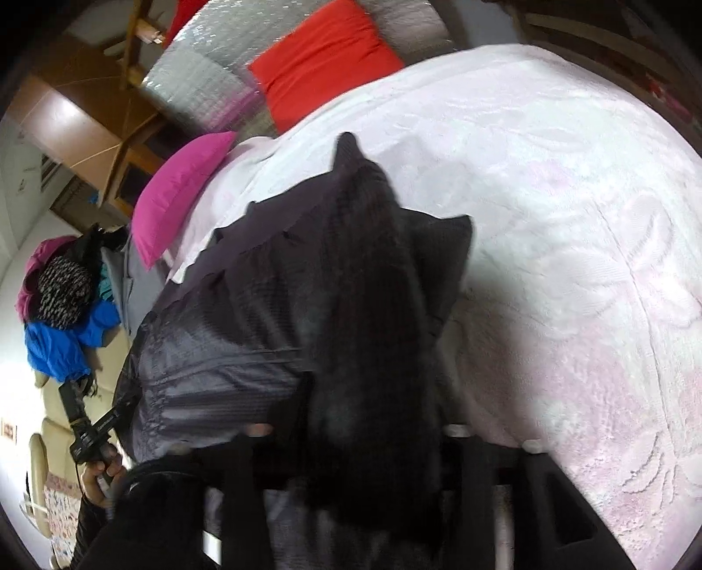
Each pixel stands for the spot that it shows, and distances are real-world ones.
point (427, 146) to point (377, 143) dist	9cm.
Distance (point (457, 335), point (399, 185))	16cm.
estimated 3D distance, point (525, 489) to point (381, 139)	36cm.
sensor-to-point (525, 489) distance	5cm.
point (377, 143)-point (390, 106) closer to camera	Point (377, 143).
